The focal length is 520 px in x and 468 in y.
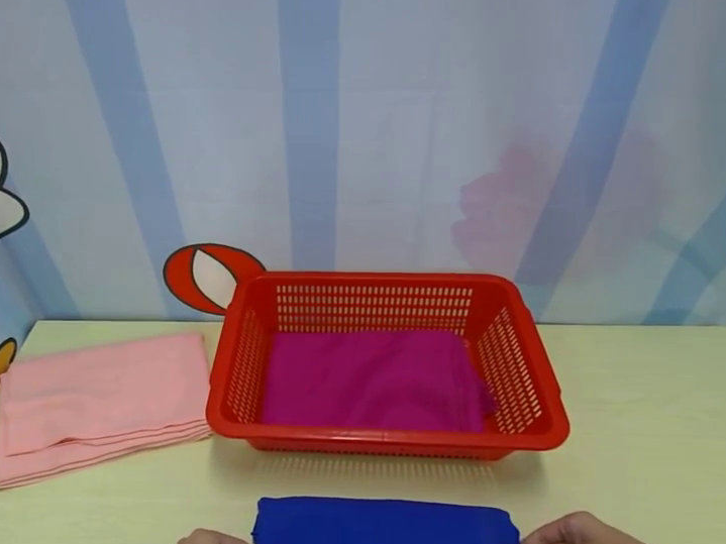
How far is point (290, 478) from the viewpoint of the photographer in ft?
1.797

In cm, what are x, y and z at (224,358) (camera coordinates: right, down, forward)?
(-14.8, 10.2, 54.1)

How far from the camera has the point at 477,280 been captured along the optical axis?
2.217 ft

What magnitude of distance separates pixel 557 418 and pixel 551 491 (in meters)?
0.113

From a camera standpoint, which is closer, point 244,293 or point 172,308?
point 244,293

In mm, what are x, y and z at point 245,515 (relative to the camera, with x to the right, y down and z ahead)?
(-121, 279, 511)

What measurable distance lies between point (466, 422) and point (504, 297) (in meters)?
0.175

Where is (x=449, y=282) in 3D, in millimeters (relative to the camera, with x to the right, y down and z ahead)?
(107, 16, 685)

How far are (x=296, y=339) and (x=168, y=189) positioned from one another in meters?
0.259

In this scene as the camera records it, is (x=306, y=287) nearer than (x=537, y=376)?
No

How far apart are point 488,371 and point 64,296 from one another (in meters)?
0.576

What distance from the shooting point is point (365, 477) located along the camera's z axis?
1.834 feet

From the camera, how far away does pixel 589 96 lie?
539 mm

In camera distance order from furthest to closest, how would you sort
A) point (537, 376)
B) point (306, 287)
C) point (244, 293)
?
point (306, 287) > point (244, 293) > point (537, 376)

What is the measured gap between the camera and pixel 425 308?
0.723 meters

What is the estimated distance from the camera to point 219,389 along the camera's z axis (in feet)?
1.673

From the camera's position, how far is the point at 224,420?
0.482 m

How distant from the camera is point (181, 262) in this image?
0.656m

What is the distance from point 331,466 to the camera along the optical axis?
562mm

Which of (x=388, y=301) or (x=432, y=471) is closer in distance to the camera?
(x=432, y=471)

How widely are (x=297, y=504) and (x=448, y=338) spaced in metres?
0.298

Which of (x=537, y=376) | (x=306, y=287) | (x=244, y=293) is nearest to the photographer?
(x=537, y=376)

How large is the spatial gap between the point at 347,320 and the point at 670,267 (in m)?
0.409
